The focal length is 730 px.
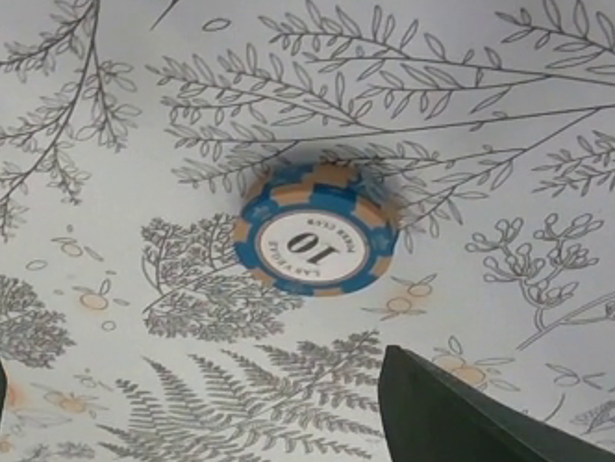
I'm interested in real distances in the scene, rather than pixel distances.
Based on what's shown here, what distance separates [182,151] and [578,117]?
88mm

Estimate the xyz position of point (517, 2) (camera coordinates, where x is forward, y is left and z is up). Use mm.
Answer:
(144, -38, 42)

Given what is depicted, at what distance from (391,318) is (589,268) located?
55 mm

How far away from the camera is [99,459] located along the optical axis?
0.325 metres

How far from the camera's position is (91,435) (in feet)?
1.003

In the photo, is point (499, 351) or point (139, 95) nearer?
point (139, 95)

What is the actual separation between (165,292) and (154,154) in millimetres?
57

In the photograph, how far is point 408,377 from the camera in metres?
0.136

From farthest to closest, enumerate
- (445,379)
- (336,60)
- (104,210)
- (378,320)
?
(378,320) → (104,210) → (336,60) → (445,379)

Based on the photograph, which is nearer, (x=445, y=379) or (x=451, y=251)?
(x=445, y=379)

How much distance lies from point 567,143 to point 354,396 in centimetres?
12.4

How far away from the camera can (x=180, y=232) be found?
19.9cm

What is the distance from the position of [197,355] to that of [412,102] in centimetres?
12.5

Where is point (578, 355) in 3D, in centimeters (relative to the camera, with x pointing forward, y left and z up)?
(22.6, -7.9, -3.7)

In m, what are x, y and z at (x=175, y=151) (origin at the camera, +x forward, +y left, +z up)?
(0.177, 0.033, 0.019)

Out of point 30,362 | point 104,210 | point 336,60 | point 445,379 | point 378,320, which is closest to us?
point 445,379

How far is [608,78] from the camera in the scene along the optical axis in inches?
6.10

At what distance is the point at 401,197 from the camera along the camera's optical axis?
18.3 cm

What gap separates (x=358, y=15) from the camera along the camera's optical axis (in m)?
0.147

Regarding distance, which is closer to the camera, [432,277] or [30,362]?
[432,277]

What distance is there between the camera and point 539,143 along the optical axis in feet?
0.551

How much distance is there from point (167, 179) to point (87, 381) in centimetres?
12.1

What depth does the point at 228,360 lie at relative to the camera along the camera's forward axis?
24.8 centimetres
